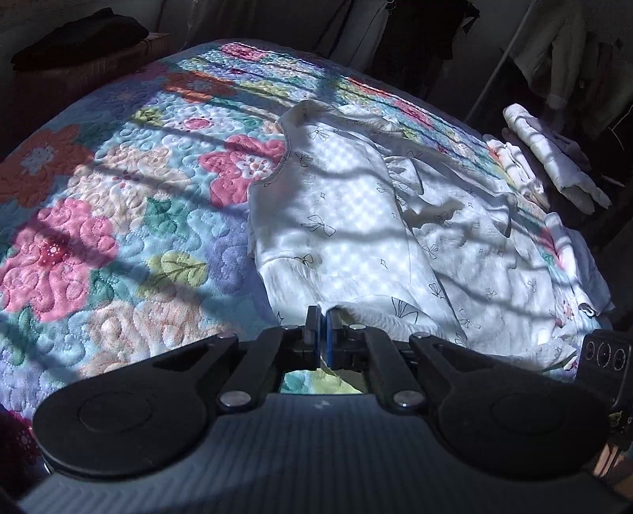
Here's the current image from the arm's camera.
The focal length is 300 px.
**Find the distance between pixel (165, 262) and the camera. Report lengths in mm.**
around 269 mm

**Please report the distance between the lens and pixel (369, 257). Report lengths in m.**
around 0.335 m

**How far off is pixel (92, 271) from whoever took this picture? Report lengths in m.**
around 0.230 m

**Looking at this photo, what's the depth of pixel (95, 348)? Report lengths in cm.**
around 19.0 cm

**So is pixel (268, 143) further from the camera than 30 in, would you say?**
no

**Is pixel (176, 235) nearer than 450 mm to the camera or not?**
yes

